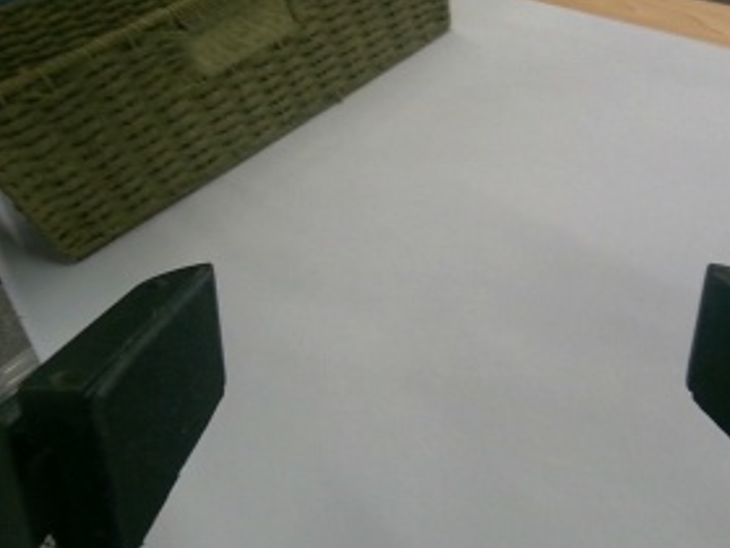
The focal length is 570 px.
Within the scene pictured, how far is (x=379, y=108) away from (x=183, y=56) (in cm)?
15.0

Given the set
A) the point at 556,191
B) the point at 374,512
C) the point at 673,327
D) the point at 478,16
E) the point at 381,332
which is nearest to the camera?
the point at 374,512

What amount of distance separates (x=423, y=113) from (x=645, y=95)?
0.534ft

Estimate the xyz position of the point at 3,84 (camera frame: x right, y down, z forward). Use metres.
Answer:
(-0.208, -0.109, 0.339)

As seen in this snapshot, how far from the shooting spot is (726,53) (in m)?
0.403

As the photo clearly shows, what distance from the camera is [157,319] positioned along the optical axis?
0.259ft

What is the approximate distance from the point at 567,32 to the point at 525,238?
246mm

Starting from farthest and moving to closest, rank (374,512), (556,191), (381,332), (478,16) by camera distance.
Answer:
(478,16), (556,191), (381,332), (374,512)

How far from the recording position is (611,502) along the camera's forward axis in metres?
0.229

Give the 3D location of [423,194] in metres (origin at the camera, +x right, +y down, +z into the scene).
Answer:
(0.040, -0.053, 0.379)

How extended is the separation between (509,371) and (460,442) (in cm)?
4.4

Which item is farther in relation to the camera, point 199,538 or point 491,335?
point 491,335

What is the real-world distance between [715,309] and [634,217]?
0.261m

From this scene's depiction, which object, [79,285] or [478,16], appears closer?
[79,285]

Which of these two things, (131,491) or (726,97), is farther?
(726,97)

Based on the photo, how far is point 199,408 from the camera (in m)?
0.090

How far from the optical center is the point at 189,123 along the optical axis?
1.355 ft

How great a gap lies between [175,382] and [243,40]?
0.380 m

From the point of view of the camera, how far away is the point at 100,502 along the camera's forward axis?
0.067m

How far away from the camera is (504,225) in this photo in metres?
0.343

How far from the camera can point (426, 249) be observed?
0.346m

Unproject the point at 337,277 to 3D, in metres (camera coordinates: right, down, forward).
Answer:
(-0.016, 0.002, 0.348)

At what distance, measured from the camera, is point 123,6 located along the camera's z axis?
571 millimetres
